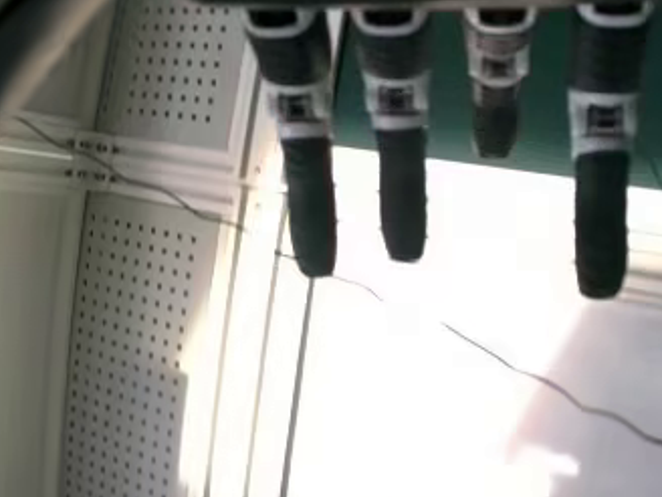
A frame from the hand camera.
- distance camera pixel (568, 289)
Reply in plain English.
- The depth is 28.7 inches.
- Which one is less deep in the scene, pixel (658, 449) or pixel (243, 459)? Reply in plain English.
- I'd say pixel (658, 449).
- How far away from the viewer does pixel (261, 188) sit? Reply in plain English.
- It's roughly 35.5 inches from the lens.
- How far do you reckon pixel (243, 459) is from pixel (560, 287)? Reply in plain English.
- About 17.0 inches, straight-line.
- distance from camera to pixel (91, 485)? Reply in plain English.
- About 40.7 inches.
